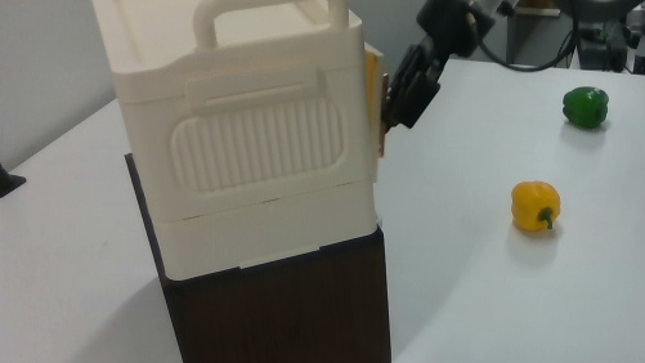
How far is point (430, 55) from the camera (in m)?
0.847
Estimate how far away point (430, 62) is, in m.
0.847
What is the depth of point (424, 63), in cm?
85.3
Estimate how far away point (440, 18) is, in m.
0.835
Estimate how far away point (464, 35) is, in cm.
84.1
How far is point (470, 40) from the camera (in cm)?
84.7
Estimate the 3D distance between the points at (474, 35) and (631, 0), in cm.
18.1
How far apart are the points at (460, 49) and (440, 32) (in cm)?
2.8
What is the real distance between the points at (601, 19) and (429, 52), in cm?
19.6
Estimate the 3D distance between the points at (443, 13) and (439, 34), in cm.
2.1
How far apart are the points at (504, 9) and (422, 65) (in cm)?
10.3
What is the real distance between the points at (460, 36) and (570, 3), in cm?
14.3
